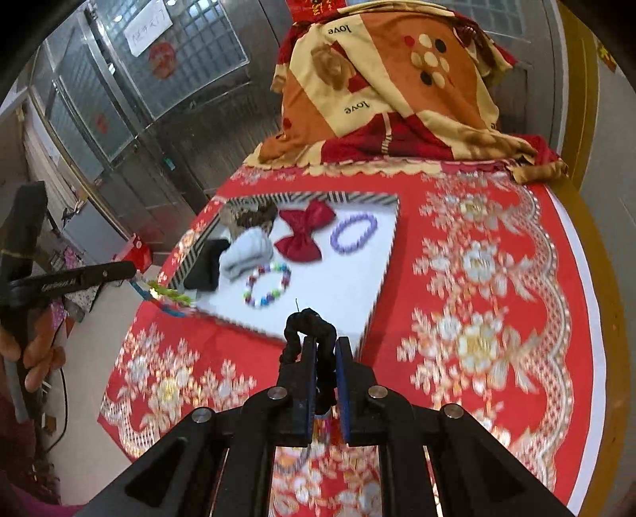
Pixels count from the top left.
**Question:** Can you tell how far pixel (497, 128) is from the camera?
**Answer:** 0.400 m

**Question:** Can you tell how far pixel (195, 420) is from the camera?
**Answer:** 0.063 m

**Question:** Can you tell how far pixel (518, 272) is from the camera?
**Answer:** 0.235 m

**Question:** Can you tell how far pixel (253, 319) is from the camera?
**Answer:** 0.308 m

